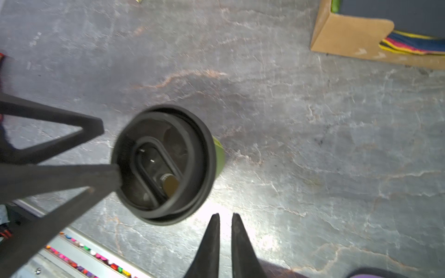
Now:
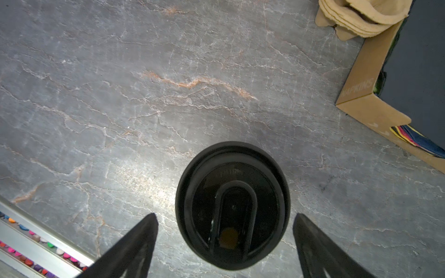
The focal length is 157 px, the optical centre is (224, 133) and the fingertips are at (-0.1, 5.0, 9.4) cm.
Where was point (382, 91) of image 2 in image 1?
[344, 6]
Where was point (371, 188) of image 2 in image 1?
[386, 125]
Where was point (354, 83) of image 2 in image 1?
[319, 16]
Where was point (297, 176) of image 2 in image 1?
[286, 136]
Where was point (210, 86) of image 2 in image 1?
[181, 78]
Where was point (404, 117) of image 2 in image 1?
[383, 23]
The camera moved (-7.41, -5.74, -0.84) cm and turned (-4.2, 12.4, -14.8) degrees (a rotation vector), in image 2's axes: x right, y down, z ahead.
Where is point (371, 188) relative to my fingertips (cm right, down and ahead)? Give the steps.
In image 1: (386, 125)
Lens distortion: small
Corrected for the turn = (386, 125) rotated by (4.2, -12.4, 14.8) degrees = (327, 147)
Shift in x = 327 - 371 = -44 px
Pixels from centre = 327 - 224 = 103 px
Depth = (focal length * move right - pixels from centre * move ahead) / shift = (157 * (-7.41) - 103 * (-0.84)) / (-44) = (-1163.37 - (-86.52)) / (-44) = -1076.85 / (-44) = 24.5 cm
Right of the camera ≈ 23.0 cm
Down from the camera ≈ 8.0 cm
From the fingertips = (right, down, depth) - fingertips = (23.0, 8.0, 24.5) - (-0.1, 5.0, 9.4) = (23.1, 3.0, 15.1) cm
Between the fingers? no
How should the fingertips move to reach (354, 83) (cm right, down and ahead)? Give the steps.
In image 1: (319, 16)
Lens distortion: small
Corrected for the turn = (319, 16) rotated by (4.2, -12.4, 14.8) degrees = (306, 35)
Shift in x = 306 - 354 = -48 px
Pixels from centre = 306 - 224 = 82 px
Depth = (focal length * move right - pixels from centre * move ahead) / shift = (157 * (-7.41) - 82 * (-0.84)) / (-48) = (-1163.37 - (-68.88)) / (-48) = -1094.49 / (-48) = 22.8 cm
Right of the camera ≈ 18.9 cm
Down from the camera ≈ -6.8 cm
From the fingertips = (right, down, depth) - fingertips = (18.9, -6.8, 22.8) - (-0.1, 5.0, 9.4) = (19.0, -11.8, 13.4) cm
Between the fingers? no
